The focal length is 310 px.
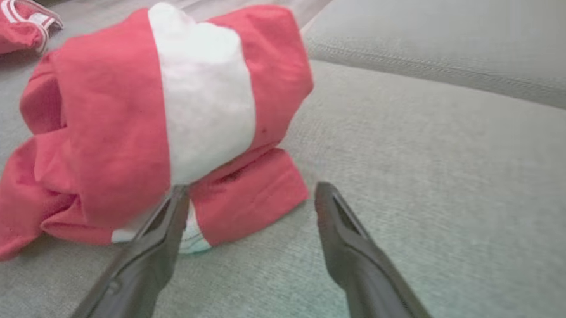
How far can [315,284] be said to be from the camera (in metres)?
0.140

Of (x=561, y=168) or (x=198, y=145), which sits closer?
(x=198, y=145)

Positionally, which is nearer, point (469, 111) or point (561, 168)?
point (561, 168)

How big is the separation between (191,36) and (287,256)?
11.0 cm

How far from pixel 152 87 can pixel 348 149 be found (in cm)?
13.5

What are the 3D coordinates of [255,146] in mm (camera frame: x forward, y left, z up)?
(144, 13, 6)

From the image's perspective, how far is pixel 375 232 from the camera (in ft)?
0.531

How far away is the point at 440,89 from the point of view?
12.16 inches

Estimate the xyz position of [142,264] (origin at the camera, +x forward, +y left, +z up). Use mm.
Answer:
(71, 34, -26)

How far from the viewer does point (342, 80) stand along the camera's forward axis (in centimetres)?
30.1

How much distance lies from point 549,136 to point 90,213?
30.7 centimetres

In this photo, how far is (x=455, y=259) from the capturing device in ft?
0.507

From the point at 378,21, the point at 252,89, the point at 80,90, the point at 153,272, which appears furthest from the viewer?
the point at 378,21

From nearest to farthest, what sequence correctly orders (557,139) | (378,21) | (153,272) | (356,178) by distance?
1. (153,272)
2. (356,178)
3. (557,139)
4. (378,21)

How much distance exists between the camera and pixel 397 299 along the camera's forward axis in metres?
0.067

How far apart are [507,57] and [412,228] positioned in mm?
407

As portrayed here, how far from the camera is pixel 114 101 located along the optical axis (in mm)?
111

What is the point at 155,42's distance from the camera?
12.6cm

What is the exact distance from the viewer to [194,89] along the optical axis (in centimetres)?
12.3

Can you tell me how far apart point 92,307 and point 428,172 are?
0.191m

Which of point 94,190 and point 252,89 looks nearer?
point 94,190

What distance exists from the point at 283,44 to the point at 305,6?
183.1 centimetres

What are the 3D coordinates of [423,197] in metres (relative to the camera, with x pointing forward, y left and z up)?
(0.182, -0.077, -0.022)
